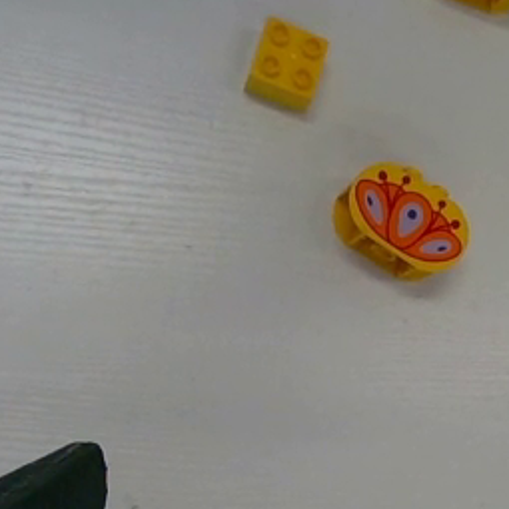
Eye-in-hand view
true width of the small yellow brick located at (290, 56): 3 cm
